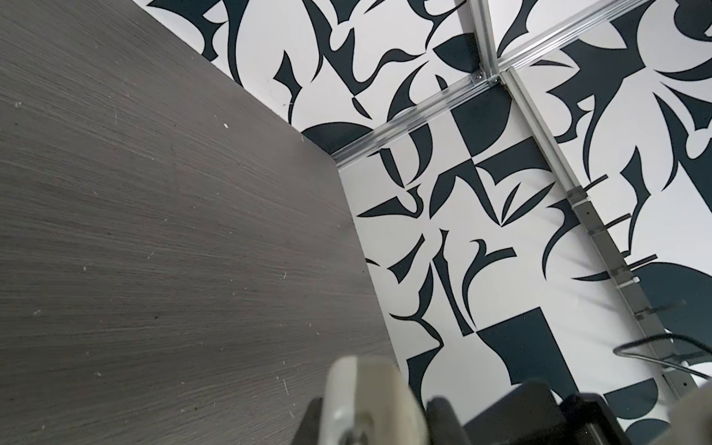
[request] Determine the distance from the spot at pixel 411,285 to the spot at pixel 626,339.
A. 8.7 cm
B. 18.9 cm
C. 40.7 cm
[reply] C
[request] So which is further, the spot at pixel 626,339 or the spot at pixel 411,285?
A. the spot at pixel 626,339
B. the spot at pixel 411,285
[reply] B
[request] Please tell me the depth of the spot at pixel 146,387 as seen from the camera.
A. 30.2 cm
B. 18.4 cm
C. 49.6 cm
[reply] A
